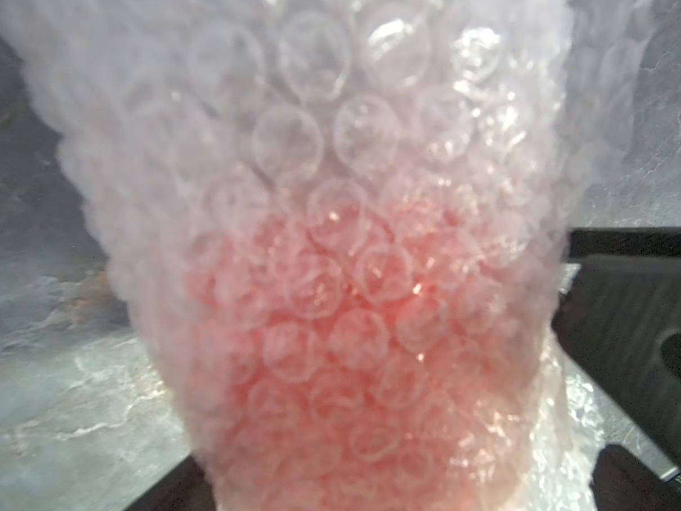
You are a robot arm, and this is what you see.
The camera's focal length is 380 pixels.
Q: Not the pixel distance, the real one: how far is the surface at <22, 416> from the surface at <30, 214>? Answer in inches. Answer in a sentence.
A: The surface at <22, 416> and the surface at <30, 214> sit about 2.3 in from each other.
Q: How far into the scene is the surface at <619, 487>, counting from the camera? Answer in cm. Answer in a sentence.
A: From the viewpoint of this photo, the surface at <619, 487> is 7.6 cm away.
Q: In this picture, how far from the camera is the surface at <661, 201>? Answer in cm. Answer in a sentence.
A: Seen from the camera, the surface at <661, 201> lies at a depth of 20.1 cm.
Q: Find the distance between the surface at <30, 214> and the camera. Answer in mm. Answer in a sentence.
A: From the viewpoint of this photo, the surface at <30, 214> is 117 mm away.
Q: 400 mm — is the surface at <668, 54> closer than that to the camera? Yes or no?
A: Yes.
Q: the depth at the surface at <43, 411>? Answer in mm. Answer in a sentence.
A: The range from the camera to the surface at <43, 411> is 132 mm.
